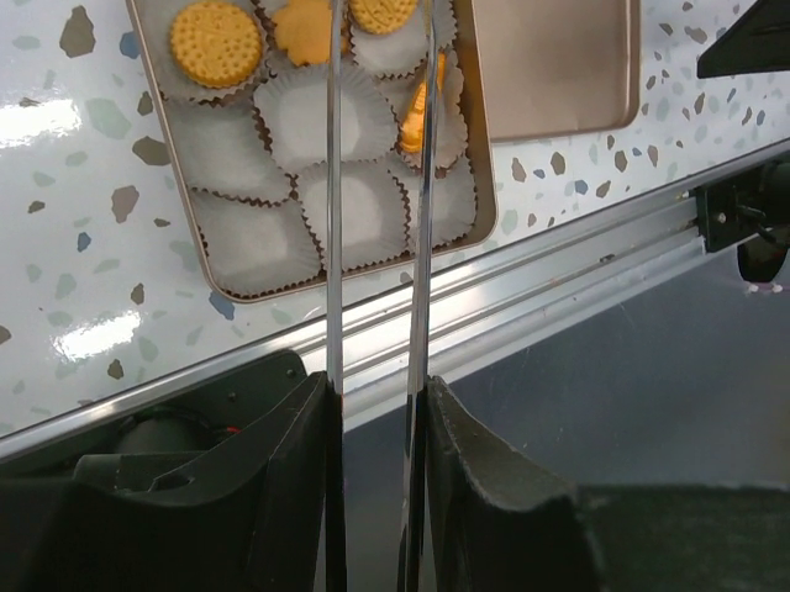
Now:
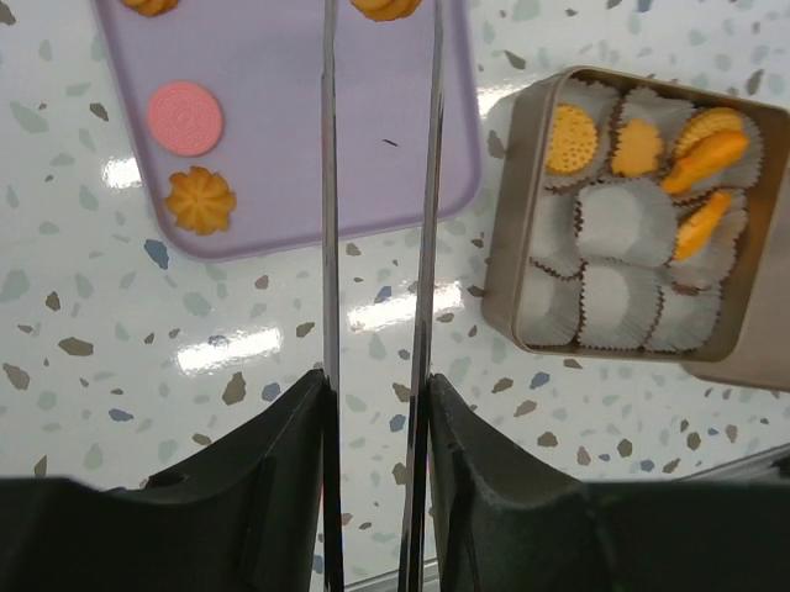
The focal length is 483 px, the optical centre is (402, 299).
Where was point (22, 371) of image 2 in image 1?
out of view
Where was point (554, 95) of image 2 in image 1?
out of view
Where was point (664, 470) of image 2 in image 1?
[598, 194]
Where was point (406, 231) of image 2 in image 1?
out of view
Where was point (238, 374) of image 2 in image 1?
[80, 8]
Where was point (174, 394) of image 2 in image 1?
out of view
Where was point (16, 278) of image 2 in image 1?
out of view
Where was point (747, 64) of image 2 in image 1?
out of view
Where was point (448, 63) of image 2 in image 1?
out of view
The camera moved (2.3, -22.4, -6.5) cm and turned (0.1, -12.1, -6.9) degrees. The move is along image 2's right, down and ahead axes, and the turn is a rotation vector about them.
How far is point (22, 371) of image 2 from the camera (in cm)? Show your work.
Match in image 1: out of view, so can't triangulate
Estimated depth ≈ 31.8 cm
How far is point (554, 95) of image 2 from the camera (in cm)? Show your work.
Match in image 1: out of view, so can't triangulate
Estimated depth ≈ 28.4 cm
